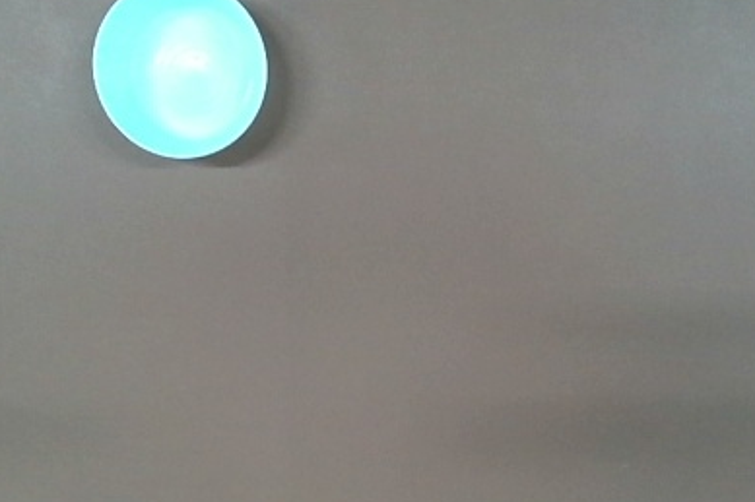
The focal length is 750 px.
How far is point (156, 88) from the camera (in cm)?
54.5
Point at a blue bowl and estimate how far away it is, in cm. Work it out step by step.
Position in the image: (183, 64)
Edges: (92, 67), (268, 67)
Span in pixels = 268 − 92 = 176 px
Physical span ≈ 12.2 cm
Depth = focal length × physical span ÷ span in pixels = 750 × 12.2 ÷ 176 = 52.0 cm
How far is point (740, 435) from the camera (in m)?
0.607
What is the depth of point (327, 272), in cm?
58.5
